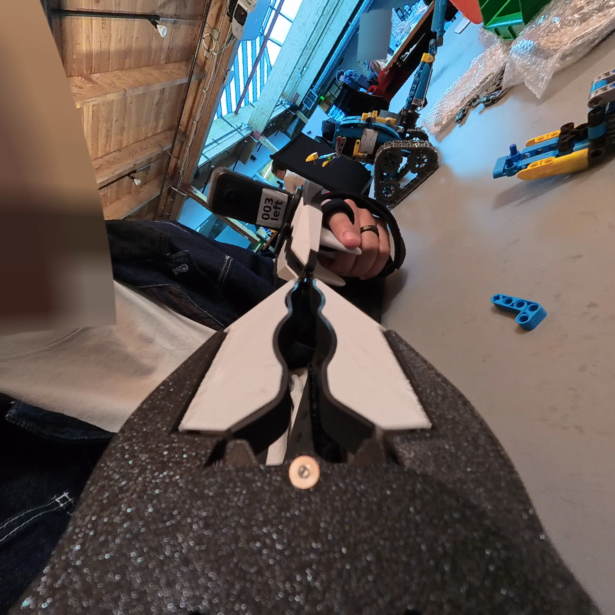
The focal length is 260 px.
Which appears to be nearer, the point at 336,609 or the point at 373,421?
the point at 336,609

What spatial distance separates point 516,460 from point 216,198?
0.980 ft

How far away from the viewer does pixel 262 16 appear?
3.70 meters

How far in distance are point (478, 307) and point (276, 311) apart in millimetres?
165

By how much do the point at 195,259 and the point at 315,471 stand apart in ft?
1.29

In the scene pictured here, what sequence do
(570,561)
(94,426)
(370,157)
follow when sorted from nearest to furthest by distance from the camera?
(570,561)
(94,426)
(370,157)

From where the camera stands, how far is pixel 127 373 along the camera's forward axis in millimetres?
297

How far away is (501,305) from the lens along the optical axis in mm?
170

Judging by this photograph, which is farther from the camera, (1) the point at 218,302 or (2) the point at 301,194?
(1) the point at 218,302

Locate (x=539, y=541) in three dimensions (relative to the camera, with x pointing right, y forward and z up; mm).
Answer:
(41, 45, -41)

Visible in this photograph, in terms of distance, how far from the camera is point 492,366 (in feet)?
0.52

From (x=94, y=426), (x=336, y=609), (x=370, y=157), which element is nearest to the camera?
(x=336, y=609)

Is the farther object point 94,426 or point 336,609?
point 94,426

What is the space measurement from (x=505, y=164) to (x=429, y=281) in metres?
0.11

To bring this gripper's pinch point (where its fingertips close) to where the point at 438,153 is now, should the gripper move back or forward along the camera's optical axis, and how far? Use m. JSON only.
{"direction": "forward", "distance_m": 0.283}

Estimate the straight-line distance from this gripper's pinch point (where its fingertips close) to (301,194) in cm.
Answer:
13.2

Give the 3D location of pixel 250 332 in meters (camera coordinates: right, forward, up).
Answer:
(-0.021, 0.094, -0.009)

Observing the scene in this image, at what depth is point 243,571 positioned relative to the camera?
0.130 feet

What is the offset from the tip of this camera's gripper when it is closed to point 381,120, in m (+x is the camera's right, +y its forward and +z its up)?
(0.123, 0.274, 0.294)

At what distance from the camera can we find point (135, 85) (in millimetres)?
3370

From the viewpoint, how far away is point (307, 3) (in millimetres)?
4707

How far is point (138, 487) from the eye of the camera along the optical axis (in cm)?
5.3

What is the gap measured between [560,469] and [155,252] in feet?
1.42

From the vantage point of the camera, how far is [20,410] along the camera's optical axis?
193 millimetres

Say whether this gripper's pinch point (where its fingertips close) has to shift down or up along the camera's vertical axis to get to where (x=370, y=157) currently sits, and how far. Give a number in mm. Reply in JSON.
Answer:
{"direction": "up", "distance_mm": 245}

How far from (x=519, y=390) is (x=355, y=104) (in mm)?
3329

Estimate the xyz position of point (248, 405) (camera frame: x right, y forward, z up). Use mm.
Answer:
(-16, 69, -26)
